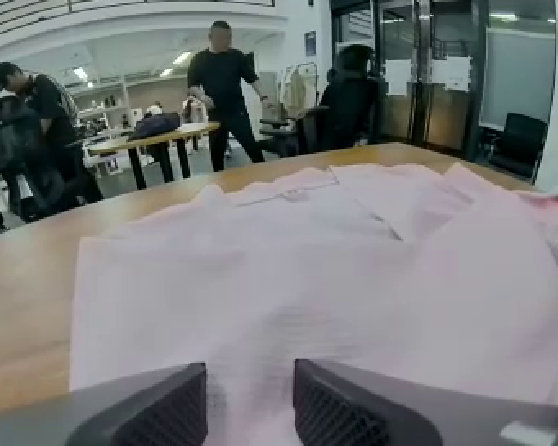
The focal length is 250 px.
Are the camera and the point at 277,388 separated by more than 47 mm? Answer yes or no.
yes
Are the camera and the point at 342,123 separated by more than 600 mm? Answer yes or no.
yes
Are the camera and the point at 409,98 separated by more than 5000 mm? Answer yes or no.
no
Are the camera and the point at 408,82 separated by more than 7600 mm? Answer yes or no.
no
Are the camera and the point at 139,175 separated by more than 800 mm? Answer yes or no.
yes
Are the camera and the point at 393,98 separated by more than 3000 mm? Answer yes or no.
yes
